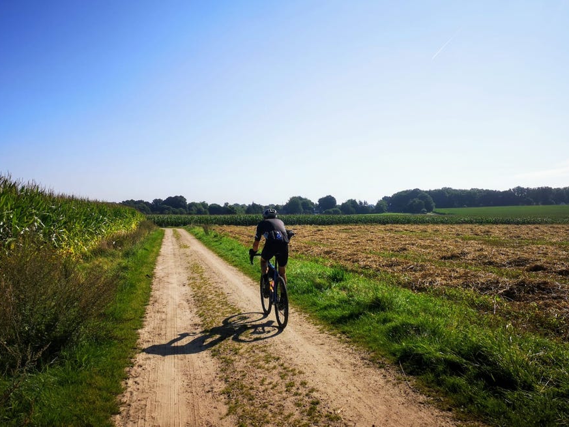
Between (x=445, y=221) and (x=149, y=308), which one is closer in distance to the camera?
(x=149, y=308)

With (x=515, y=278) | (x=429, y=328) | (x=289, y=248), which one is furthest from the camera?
(x=289, y=248)

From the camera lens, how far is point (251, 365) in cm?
500

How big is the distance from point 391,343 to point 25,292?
623 cm

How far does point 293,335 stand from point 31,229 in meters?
8.29

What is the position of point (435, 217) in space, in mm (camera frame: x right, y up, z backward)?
(36684, -1068, -70489)

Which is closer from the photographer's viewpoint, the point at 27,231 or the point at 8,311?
the point at 8,311

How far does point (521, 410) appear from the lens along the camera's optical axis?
3.48 metres

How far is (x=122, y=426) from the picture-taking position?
3586 millimetres

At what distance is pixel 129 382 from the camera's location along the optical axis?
4.55 m

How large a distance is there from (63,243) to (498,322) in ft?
44.1

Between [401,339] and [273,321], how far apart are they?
3028mm

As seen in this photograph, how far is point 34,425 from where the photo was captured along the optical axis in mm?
3461

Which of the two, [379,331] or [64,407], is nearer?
[64,407]

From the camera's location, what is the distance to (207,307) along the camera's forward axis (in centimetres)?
840

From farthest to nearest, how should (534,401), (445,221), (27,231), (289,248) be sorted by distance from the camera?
(445,221)
(289,248)
(27,231)
(534,401)

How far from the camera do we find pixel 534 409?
3.48m

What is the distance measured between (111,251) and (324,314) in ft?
41.4

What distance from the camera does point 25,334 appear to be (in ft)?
15.2

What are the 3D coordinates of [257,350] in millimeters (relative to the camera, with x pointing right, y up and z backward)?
(-496, -2589, -5545)

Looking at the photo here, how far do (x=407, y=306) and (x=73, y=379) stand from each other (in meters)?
6.58

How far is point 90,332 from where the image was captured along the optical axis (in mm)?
5592

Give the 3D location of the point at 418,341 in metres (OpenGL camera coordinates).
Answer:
(2.41, -2.30, -5.19)
